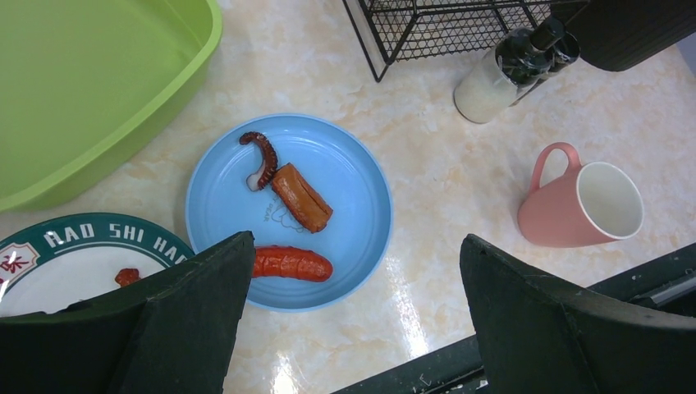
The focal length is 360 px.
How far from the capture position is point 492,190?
0.44 m

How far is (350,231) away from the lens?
37.4 centimetres

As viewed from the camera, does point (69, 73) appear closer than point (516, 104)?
Yes

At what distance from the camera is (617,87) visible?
1.861 feet

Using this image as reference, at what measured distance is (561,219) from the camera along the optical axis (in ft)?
1.19

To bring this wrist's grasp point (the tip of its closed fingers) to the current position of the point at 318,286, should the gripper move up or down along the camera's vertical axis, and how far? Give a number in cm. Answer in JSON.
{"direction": "down", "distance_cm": 6.6}

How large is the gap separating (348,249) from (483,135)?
242mm

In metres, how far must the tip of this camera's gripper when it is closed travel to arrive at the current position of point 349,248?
0.22

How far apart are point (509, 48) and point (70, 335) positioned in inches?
16.59

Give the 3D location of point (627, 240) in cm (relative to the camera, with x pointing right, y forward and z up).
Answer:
(37.1, 47.5, -5.8)

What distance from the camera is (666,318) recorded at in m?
0.07

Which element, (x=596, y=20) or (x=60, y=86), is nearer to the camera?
(x=60, y=86)

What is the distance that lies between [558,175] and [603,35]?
0.24 metres

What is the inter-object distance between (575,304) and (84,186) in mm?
356

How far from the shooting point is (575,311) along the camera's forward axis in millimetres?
73

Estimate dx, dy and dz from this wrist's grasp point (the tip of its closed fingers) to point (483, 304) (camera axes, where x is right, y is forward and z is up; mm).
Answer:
(44, -28, -18)

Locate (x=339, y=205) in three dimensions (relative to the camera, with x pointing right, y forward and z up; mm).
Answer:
(-16, 379, -9)

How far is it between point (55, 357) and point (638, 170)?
0.67 metres

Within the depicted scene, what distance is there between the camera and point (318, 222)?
352mm

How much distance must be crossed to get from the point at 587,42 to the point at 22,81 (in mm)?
724

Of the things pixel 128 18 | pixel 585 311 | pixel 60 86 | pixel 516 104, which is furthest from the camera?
pixel 516 104

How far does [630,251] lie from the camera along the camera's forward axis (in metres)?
0.47

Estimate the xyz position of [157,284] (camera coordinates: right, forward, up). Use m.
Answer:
(-0.050, 0.089, -0.022)

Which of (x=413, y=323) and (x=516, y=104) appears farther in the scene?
(x=516, y=104)

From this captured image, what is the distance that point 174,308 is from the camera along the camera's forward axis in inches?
3.33

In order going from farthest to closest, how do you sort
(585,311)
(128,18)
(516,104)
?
1. (516,104)
2. (128,18)
3. (585,311)

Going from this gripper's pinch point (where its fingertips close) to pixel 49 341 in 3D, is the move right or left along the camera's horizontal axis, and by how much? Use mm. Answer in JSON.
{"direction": "left", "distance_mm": 44}
